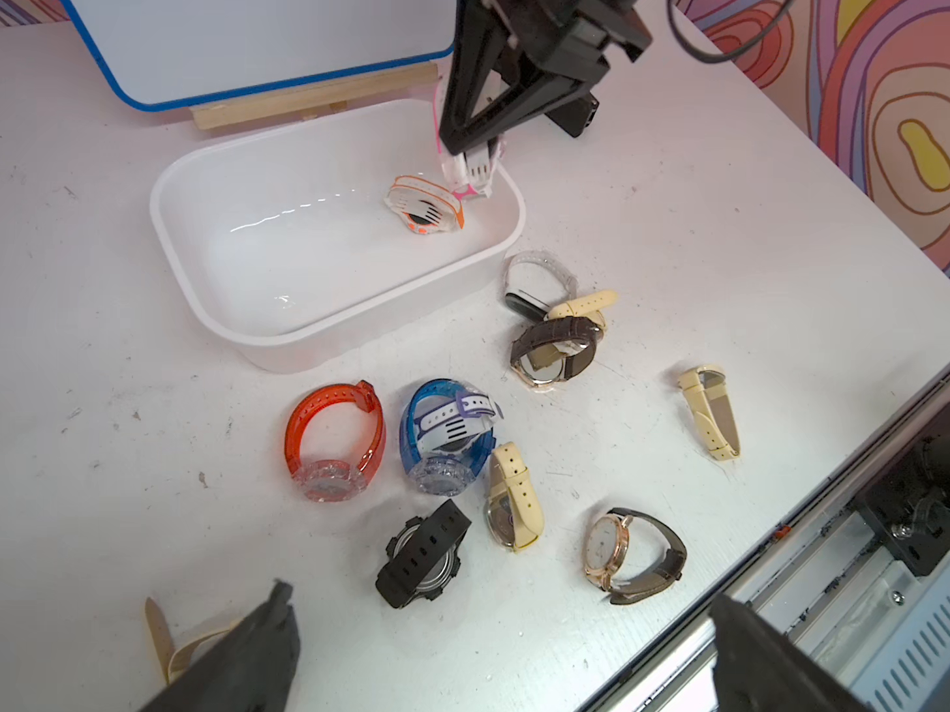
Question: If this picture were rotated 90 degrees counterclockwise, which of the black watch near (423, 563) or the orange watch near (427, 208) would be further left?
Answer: the orange watch

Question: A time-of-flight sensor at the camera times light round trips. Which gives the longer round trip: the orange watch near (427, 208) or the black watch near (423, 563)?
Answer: the orange watch

